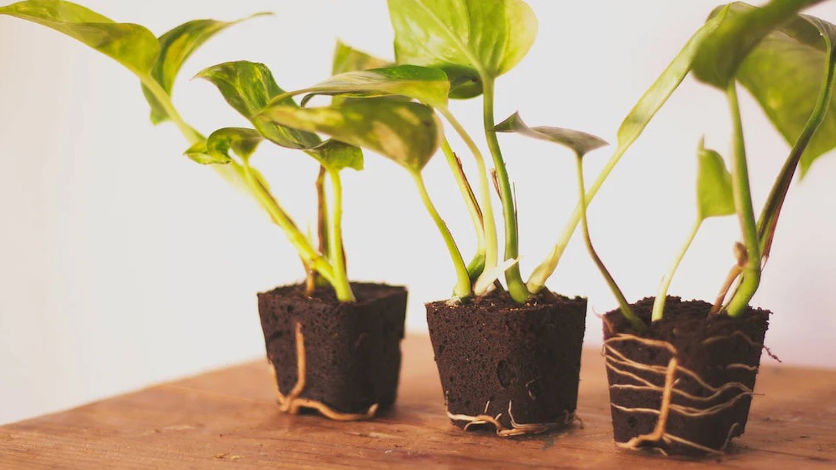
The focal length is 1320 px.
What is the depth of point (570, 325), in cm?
40.9
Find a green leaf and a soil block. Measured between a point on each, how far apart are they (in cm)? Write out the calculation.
Green leaf: pixel (370, 126), depth ≈ 37.8 cm
Soil block: pixel (682, 375), depth ≈ 36.8 cm
Difference in the image plane ≈ 11.2 cm
Depth difference = 37.8 − 36.8 = 1.0 cm
Total distance = √(difference in the image plane² + depth difference²) = √(11.2² + 1.0²) = 11.2 cm
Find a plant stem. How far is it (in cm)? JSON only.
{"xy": [743, 212], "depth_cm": 36.3}
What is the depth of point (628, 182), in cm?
56.2
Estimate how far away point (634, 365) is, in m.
0.375
